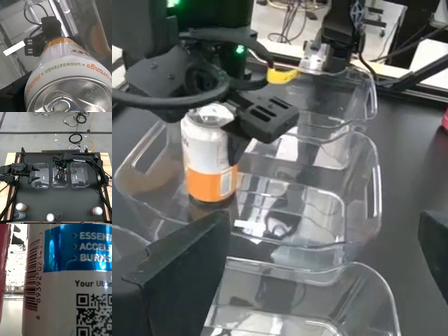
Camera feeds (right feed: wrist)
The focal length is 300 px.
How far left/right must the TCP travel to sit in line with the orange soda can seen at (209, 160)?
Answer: Left: 11.6 cm.
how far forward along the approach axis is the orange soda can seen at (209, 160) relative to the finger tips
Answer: 22.8 cm.
